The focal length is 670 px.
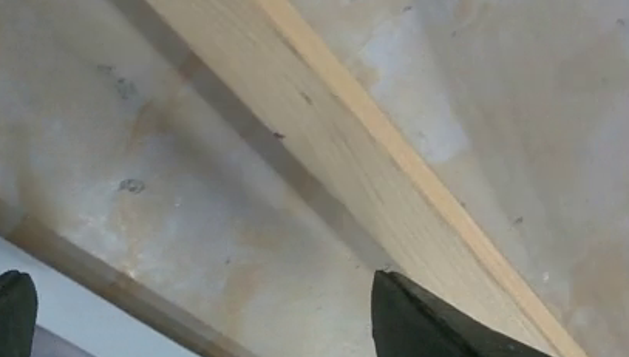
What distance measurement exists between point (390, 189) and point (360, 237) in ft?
0.10

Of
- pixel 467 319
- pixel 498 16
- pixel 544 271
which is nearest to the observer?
pixel 467 319

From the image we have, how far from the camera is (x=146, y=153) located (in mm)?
153

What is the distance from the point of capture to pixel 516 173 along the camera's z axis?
0.585ft

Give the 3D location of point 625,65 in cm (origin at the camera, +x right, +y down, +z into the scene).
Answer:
(7.2, -2.7, 17.2)

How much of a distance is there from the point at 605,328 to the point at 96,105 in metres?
0.16

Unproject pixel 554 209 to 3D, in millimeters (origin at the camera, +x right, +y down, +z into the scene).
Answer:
(61, 8, 186)

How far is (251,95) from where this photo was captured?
0.14m

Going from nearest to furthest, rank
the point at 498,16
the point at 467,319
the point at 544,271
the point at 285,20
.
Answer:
the point at 467,319, the point at 285,20, the point at 498,16, the point at 544,271

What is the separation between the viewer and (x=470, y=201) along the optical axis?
179 millimetres

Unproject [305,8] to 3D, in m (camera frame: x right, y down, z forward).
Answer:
(-0.003, -0.037, 0.148)

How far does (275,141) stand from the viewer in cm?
16.0

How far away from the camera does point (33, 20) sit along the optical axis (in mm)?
135

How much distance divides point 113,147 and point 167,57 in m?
0.03

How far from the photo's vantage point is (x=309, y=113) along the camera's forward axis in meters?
0.14

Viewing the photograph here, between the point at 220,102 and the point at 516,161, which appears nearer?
the point at 220,102

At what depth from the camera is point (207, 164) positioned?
158mm

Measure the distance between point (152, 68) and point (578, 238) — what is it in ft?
0.40

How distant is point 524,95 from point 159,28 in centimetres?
8.8

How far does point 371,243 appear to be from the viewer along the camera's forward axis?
0.18 m

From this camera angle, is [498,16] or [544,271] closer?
[498,16]

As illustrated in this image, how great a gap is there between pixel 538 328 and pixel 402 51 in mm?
86

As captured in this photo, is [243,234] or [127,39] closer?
[127,39]
